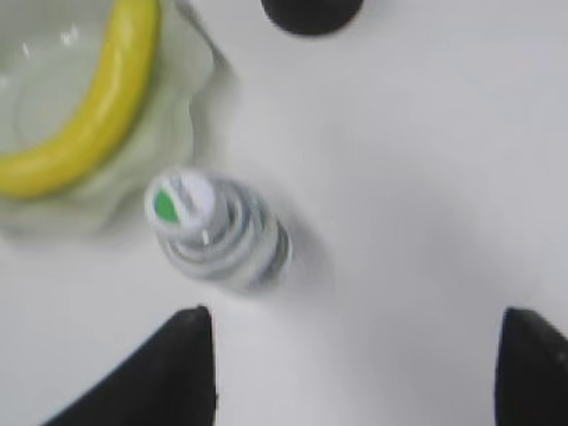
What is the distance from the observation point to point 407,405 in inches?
16.99

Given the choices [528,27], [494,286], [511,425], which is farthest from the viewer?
[528,27]

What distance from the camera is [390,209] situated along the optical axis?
45.9 centimetres

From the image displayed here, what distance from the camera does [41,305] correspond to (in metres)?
0.477

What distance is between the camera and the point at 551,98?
459mm

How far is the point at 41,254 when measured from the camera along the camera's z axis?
1.591 ft

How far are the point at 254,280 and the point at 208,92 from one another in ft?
0.567

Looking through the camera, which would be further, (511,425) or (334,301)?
(334,301)

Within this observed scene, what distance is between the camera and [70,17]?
51.1 cm

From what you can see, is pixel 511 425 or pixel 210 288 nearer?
pixel 511 425

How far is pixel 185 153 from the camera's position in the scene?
482 millimetres

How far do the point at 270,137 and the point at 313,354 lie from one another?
0.496ft

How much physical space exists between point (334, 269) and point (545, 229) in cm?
14.1

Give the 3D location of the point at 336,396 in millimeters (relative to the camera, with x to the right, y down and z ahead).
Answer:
(33, 115, 439)

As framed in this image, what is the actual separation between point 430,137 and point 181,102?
17.5 centimetres

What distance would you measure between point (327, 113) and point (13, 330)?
255 mm

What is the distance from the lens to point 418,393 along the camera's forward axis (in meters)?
0.432

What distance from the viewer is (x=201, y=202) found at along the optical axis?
0.300 metres

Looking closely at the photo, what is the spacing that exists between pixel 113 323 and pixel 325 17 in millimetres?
252

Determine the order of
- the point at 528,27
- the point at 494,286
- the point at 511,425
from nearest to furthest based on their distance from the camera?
the point at 511,425 → the point at 494,286 → the point at 528,27

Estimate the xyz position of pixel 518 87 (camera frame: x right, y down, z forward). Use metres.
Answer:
(0.164, -0.088, 0.465)

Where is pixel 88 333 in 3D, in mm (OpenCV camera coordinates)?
(-127, 78, 469)

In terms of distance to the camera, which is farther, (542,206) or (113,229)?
(113,229)
